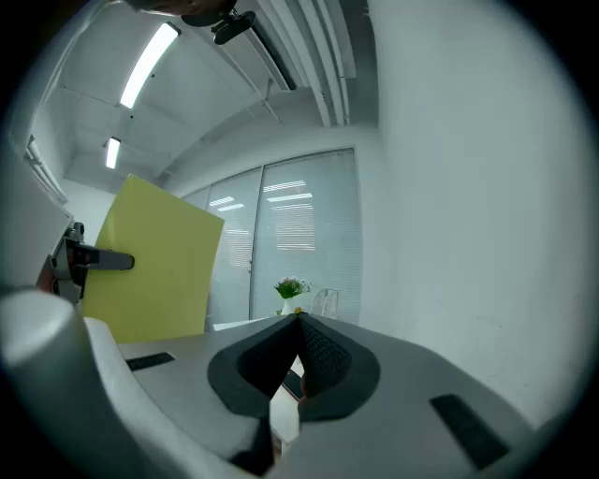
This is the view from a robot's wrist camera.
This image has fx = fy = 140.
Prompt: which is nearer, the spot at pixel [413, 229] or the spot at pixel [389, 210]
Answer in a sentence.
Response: In this photo, of the spot at pixel [413, 229] and the spot at pixel [389, 210], the one closer to the camera is the spot at pixel [413, 229].

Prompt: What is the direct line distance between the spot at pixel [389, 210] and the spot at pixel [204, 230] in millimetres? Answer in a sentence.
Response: The 3D distance between the spot at pixel [389, 210] and the spot at pixel [204, 230] comes to 1316 millimeters.

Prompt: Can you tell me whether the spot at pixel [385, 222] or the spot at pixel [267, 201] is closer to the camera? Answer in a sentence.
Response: Looking at the spot at pixel [385, 222] and the spot at pixel [267, 201], what sits nearer the lens is the spot at pixel [385, 222].

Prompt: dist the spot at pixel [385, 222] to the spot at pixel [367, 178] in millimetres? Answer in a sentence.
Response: The distance of the spot at pixel [385, 222] from the spot at pixel [367, 178] is about 471 millimeters.

